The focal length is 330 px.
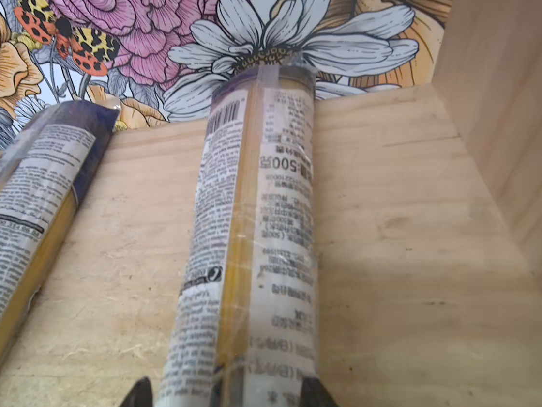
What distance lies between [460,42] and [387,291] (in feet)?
0.460

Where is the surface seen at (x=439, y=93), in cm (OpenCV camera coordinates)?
(10.7, -6.7, 23.1)

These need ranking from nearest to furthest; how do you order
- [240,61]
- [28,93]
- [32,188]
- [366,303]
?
[366,303], [32,188], [240,61], [28,93]

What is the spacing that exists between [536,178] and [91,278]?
22.1cm

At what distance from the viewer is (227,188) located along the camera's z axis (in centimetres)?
16.1

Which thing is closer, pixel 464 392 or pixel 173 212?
pixel 464 392

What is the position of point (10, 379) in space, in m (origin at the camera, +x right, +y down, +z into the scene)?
(-0.134, 0.084, 0.148)

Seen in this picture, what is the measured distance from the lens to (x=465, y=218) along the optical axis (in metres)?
0.176

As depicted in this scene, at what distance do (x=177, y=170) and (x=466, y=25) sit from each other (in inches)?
7.33

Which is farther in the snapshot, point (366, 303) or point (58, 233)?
point (58, 233)

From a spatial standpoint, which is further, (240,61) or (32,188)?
(240,61)

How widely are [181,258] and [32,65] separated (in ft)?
1.650

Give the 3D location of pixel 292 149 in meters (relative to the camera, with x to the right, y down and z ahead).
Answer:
(0.010, -0.026, 0.177)

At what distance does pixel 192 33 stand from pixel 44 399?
1.265 ft

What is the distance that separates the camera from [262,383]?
0.106 m

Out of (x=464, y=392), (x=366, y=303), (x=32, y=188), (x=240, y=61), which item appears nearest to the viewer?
(x=464, y=392)

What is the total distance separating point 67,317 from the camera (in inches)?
6.49

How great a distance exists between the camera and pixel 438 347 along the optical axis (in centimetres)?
14.1

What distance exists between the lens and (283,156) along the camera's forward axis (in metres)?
0.171

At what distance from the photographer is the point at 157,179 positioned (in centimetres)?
22.1

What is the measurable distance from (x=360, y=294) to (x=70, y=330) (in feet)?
0.492

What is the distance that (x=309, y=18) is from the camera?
0.371 meters

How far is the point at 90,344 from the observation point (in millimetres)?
155
